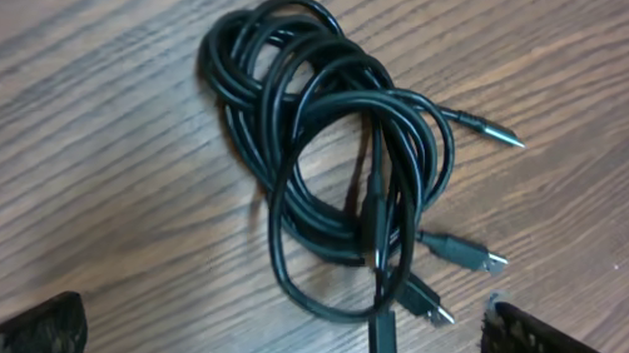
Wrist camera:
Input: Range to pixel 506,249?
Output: Approximately 234 mm.
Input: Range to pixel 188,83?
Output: Approximately 184 mm.
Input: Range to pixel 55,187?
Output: Approximately 170 mm.
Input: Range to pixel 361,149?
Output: Approximately 209 mm.
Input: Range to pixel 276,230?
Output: Approximately 169 mm.
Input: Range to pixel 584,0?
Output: Approximately 245 mm.
